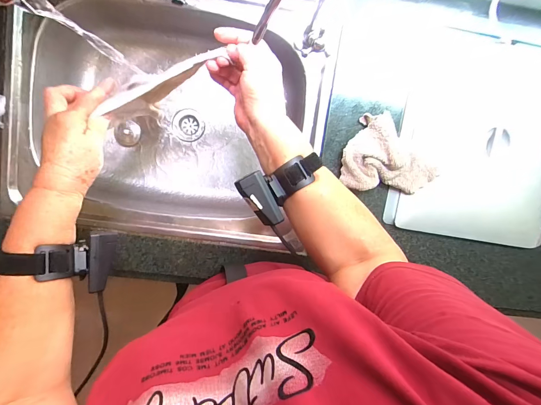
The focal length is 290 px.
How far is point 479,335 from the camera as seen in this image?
0.19 metres

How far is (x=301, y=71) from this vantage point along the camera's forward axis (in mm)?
472

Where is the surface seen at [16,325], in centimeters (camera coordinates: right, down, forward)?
(-22.9, 11.1, 26.2)

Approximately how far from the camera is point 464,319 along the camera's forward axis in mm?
199

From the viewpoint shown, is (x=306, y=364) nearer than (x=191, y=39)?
Yes

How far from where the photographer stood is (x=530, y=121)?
21.90 inches

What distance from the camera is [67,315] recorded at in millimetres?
301

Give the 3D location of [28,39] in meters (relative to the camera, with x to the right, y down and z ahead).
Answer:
(-0.363, -0.244, 0.435)

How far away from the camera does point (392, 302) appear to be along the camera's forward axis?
23.7 cm

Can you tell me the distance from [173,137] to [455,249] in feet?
1.84

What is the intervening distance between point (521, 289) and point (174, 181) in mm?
687

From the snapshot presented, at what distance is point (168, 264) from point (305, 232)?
0.26 meters

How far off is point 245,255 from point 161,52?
1.348ft

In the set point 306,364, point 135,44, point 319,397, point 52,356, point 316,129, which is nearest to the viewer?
point 319,397

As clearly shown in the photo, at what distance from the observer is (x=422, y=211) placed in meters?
0.56

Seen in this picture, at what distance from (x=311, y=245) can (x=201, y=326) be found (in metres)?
0.15

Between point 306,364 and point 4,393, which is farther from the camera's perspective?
point 4,393

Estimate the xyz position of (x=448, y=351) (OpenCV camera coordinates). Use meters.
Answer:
(0.104, 0.088, 0.170)

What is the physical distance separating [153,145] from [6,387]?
1.402ft

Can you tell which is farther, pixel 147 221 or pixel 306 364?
pixel 147 221

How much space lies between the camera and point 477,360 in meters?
0.16

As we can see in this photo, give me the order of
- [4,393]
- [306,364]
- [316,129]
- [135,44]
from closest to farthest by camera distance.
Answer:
[306,364]
[4,393]
[316,129]
[135,44]

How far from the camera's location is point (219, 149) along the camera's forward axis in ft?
1.93
